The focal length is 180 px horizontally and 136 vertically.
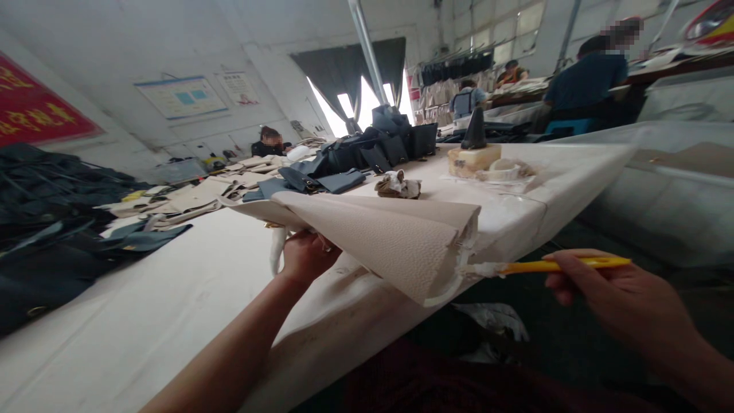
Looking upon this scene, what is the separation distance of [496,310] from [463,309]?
0.459ft

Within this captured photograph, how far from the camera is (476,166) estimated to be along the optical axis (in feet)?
1.821

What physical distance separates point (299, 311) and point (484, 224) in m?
0.415

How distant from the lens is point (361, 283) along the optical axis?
1.061 feet

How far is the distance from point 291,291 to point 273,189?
2.395ft

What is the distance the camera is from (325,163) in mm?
1049

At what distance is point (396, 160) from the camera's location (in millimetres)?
912

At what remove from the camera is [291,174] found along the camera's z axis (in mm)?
842

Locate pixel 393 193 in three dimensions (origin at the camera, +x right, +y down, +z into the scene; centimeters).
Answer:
(5.9, -5.3, 48.1)

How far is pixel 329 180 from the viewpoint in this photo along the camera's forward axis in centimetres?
84.4

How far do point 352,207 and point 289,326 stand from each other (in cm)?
29.8

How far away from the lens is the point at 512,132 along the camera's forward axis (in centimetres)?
112.6

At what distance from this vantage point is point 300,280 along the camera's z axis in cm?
25.2

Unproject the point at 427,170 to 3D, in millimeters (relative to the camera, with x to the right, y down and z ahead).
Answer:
(235, -211, 760)

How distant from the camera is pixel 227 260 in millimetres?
552

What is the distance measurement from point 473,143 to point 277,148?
271.2 centimetres

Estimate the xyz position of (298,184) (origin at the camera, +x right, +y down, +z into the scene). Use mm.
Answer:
(-324, -145, 825)
